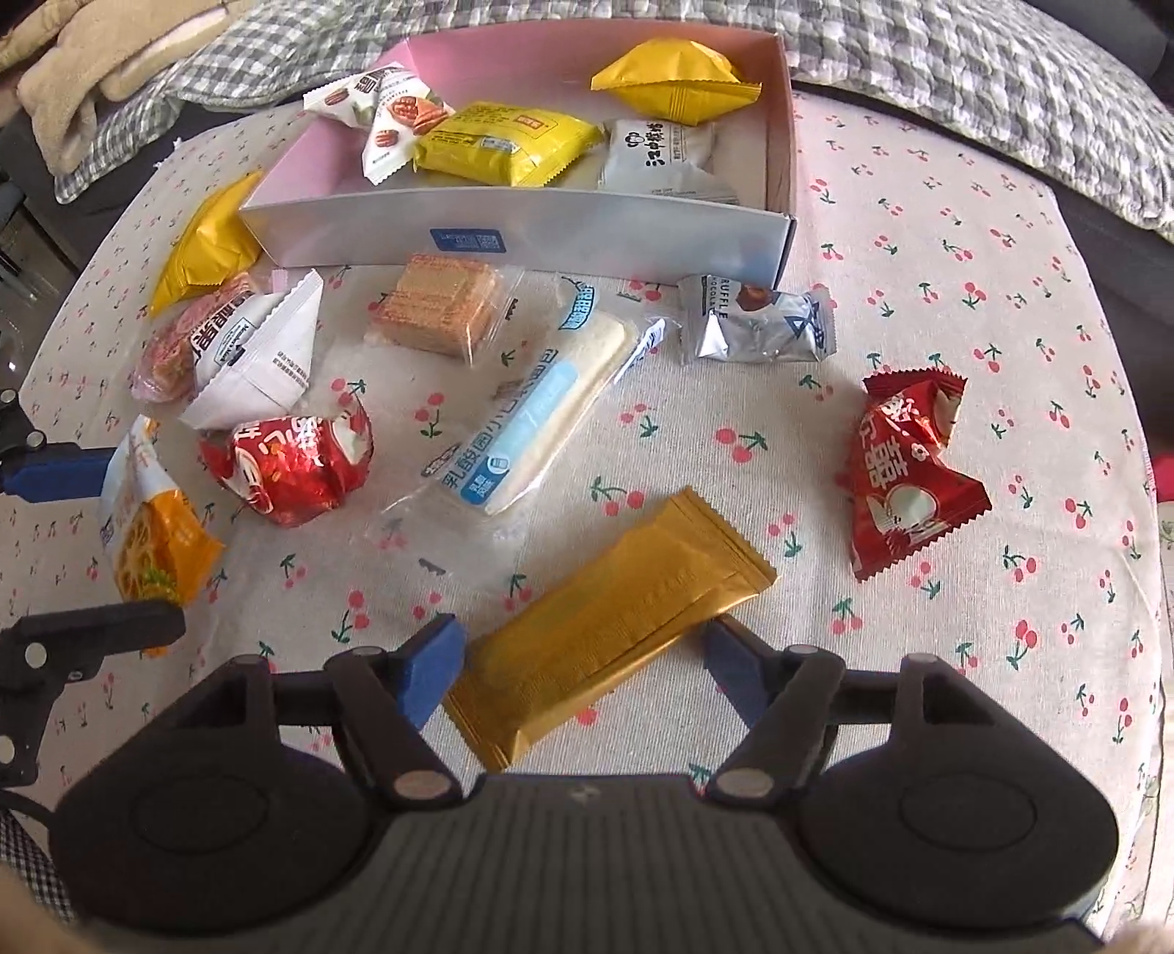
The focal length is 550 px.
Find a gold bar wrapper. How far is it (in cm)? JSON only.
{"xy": [608, 624], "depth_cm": 14.9}
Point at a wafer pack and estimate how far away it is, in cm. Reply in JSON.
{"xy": [439, 304], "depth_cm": 19.1}
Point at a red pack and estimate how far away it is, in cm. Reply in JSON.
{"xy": [910, 478], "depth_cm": 14.1}
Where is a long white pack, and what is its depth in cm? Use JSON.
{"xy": [529, 410], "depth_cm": 16.4}
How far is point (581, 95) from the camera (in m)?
0.27
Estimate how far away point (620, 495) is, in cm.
17.8
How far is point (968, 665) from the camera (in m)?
0.14
